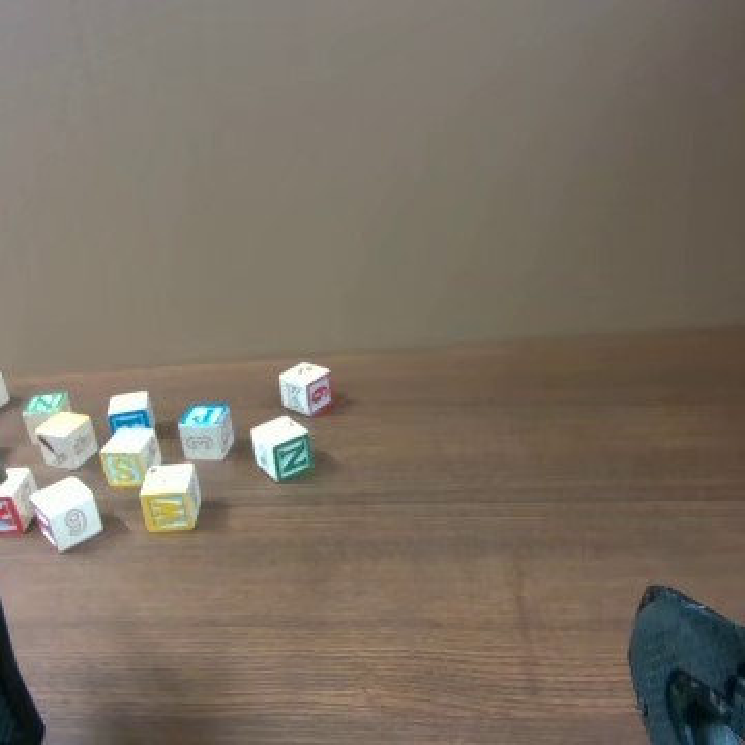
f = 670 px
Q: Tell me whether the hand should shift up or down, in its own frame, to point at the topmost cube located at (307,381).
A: down
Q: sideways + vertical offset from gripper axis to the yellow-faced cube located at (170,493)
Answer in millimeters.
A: 85 millimeters left, 165 millimeters down
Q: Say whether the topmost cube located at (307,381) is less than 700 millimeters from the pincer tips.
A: yes
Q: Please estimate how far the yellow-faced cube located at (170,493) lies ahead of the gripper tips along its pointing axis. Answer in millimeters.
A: 268 millimeters
